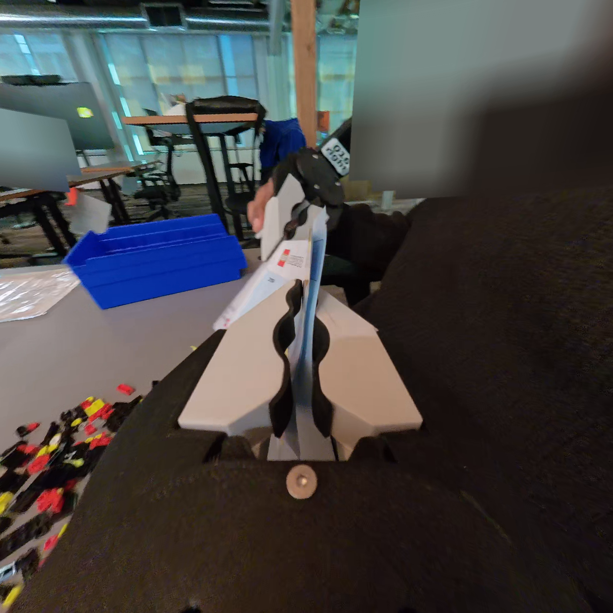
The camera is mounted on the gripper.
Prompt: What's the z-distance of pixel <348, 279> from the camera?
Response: 464 mm.

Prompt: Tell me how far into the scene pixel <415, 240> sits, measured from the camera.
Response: 294 mm.

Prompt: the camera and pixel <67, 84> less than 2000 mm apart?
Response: No.

